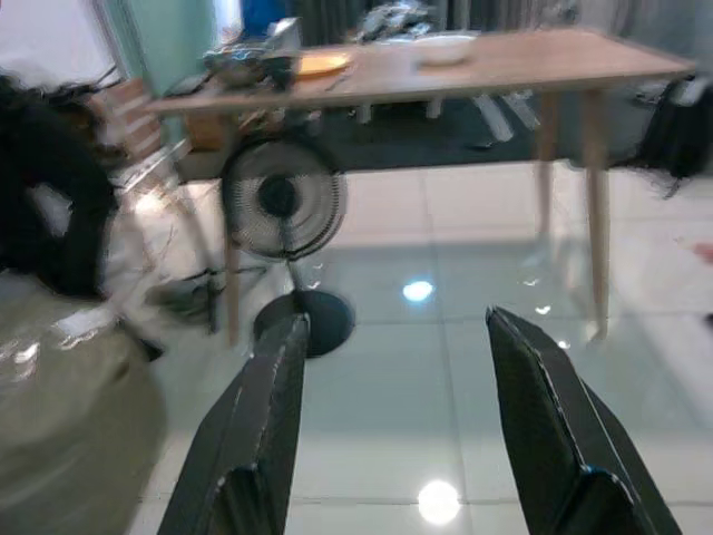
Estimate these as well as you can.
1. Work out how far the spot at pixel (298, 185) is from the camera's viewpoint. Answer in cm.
The depth is 107.5 cm.
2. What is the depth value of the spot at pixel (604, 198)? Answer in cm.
Maybe 99.5 cm.
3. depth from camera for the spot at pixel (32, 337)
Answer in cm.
It's 84.0 cm away.
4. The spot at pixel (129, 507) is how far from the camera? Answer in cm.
I'd estimate 85.9 cm.
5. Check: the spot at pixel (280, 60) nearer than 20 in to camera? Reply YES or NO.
NO
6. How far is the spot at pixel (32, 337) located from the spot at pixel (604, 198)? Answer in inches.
Roughly 46.9 in in a straight line.
